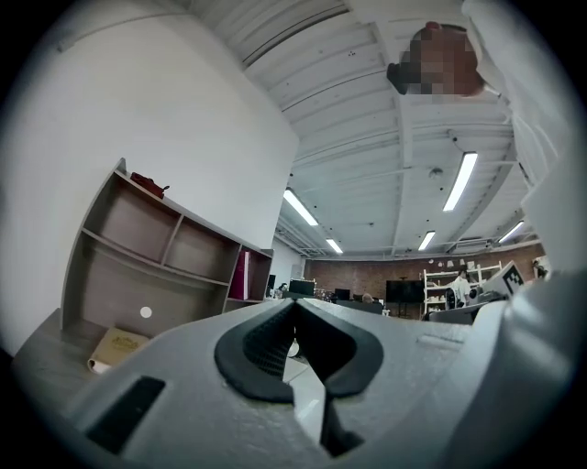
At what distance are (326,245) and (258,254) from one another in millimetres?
4450

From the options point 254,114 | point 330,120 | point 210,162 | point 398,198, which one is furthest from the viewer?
point 398,198

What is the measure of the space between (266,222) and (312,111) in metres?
1.430

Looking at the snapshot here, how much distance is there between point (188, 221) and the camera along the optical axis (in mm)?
514

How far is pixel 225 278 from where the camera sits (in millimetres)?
633

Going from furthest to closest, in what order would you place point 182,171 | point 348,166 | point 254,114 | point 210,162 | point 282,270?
point 282,270 > point 348,166 > point 254,114 > point 210,162 > point 182,171

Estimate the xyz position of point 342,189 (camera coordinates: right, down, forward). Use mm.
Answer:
(911, -834, 2468)

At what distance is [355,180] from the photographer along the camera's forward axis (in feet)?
6.961

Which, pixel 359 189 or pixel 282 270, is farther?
pixel 282 270

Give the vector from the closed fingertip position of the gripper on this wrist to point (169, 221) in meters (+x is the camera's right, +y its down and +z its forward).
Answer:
(-0.556, -0.106, 0.375)

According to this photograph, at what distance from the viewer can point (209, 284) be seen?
62.8 cm

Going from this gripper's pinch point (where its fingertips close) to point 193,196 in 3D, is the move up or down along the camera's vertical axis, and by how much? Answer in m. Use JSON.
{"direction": "up", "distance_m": 0.241}

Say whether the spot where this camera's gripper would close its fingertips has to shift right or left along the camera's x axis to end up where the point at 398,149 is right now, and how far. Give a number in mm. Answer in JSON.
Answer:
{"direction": "right", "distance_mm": 1435}

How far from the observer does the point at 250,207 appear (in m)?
0.927

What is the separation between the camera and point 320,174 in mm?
2247

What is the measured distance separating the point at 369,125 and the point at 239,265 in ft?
6.600

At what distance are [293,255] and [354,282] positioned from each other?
2.560 metres

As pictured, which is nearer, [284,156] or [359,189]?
[284,156]

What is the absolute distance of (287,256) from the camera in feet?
16.532

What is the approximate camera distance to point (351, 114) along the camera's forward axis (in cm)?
124.4

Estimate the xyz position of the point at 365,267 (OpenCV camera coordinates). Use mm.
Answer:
(2717, 1297, 4866)

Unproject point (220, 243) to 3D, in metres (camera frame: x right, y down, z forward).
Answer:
(-0.410, 0.056, 0.717)

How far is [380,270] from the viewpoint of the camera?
4.580 metres

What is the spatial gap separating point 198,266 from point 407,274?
19.160 ft

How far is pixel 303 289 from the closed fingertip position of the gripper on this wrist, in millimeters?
3030

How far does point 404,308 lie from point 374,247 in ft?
7.799

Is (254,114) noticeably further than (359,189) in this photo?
No
